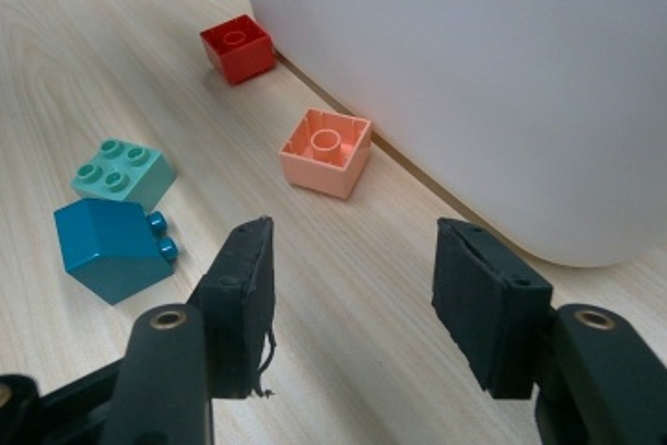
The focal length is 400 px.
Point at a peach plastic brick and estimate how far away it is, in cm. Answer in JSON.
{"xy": [325, 152], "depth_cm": 17.5}
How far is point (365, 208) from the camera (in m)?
0.18
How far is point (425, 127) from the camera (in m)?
0.16
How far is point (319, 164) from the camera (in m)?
0.17
